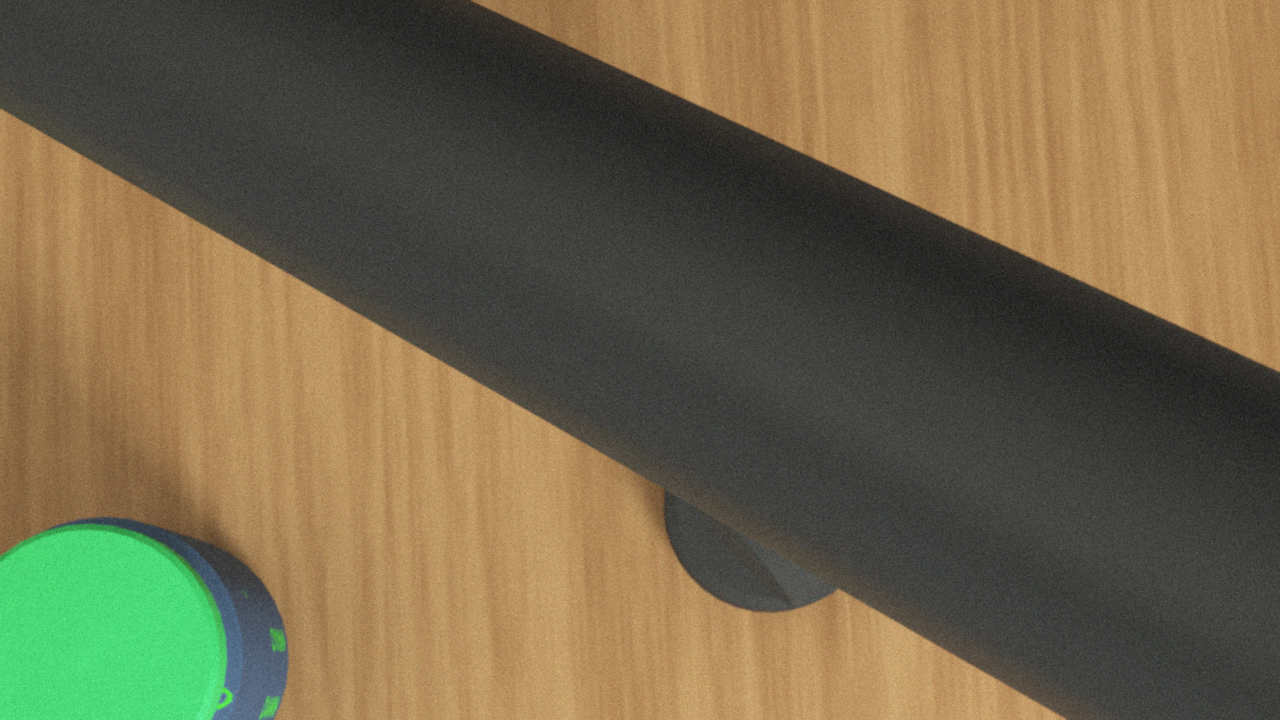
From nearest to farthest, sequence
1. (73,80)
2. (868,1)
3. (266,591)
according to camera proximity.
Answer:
(73,80) → (266,591) → (868,1)

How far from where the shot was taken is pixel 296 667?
2.354 ft

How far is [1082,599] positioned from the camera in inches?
7.95

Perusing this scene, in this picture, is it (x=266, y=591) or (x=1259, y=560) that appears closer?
(x=1259, y=560)

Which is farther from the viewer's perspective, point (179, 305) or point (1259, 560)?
point (179, 305)

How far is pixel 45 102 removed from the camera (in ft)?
0.920

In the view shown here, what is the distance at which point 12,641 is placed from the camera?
0.611 metres

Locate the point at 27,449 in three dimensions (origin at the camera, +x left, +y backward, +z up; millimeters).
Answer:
(221, -730, -32)

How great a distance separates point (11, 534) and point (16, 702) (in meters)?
0.130

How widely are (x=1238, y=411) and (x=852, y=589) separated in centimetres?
4.8

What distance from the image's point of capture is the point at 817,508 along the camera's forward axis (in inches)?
8.63

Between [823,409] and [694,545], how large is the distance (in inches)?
18.79

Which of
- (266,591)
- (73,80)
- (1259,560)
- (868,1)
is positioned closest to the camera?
(1259,560)

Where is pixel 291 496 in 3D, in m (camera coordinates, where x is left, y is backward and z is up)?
(0.126, -0.727, -0.049)

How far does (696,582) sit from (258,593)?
15.2 cm

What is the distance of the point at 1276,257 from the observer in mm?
741

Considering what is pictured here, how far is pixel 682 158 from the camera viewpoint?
0.767 feet

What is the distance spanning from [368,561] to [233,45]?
48.1cm

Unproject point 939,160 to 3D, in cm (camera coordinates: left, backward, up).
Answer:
(-11.1, -74.6, 7.4)

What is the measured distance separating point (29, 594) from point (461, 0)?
15.91 inches

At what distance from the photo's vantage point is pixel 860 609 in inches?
28.38

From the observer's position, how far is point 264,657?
0.666 m
